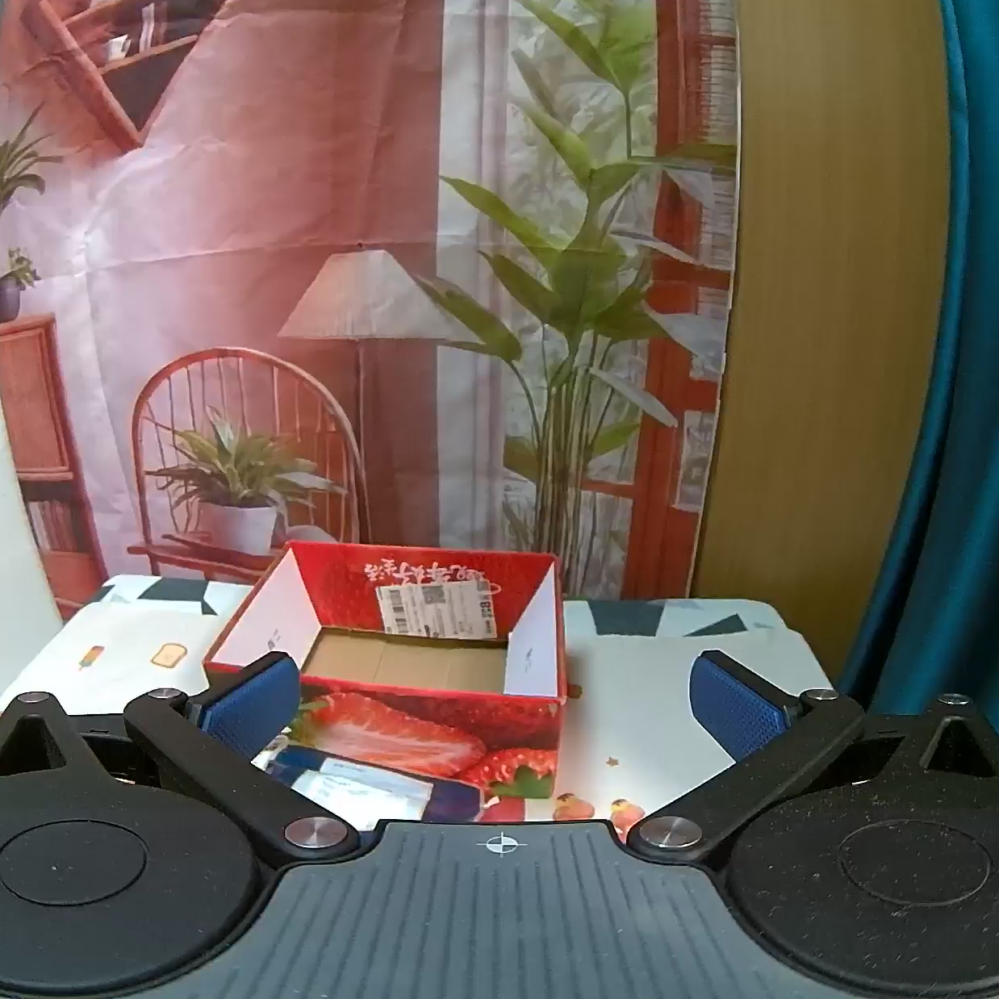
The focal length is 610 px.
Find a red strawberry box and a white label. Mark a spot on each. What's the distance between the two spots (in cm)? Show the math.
Red strawberry box: at (431, 654), depth ~ 68.0 cm
White label: at (453, 607), depth ~ 67.4 cm
Gap in the image plane ~ 6.2 cm
Depth gap = 68.0 - 67.4 = 0.6 cm
Total distance = sqrt(gap in the image plane**2 + depth gap**2) = sqrt(6.2**2 + 0.6**2) = 6.2 cm
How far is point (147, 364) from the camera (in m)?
0.808
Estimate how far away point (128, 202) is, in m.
0.698
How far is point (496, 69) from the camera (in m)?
0.617
